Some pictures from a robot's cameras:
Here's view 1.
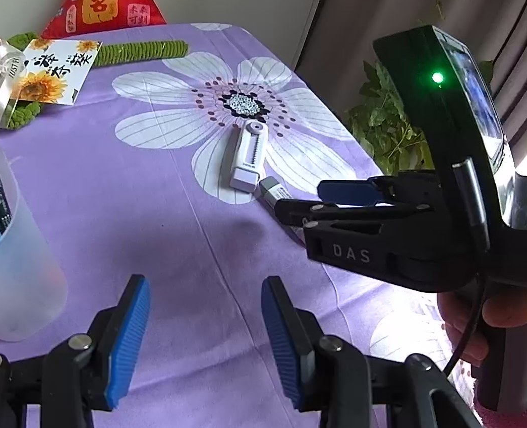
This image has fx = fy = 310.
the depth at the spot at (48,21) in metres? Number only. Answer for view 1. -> 0.400
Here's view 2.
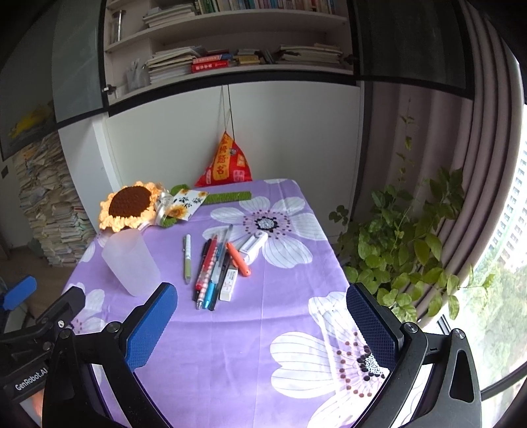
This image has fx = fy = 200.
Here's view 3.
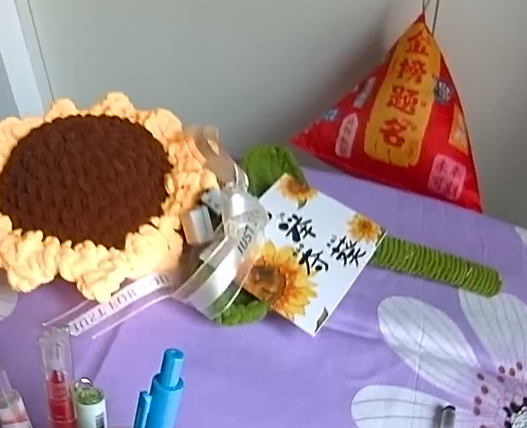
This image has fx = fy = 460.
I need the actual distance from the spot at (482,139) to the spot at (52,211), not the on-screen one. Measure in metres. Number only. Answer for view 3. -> 0.549
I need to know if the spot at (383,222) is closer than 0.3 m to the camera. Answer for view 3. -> Nope.
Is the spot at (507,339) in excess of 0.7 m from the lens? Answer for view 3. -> Nope.
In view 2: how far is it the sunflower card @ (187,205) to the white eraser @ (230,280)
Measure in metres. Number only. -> 0.245
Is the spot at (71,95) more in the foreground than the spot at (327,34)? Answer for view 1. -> Yep.
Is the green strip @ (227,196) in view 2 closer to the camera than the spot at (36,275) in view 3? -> Nope.
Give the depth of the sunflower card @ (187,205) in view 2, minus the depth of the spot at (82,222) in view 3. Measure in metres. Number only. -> 0.177
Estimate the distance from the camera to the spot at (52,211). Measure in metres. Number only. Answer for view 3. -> 0.285
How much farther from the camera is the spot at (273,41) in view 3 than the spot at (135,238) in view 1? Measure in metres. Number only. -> 0.371
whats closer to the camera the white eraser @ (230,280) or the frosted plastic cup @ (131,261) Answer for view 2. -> frosted plastic cup
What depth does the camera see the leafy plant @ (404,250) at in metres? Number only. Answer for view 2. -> 0.490
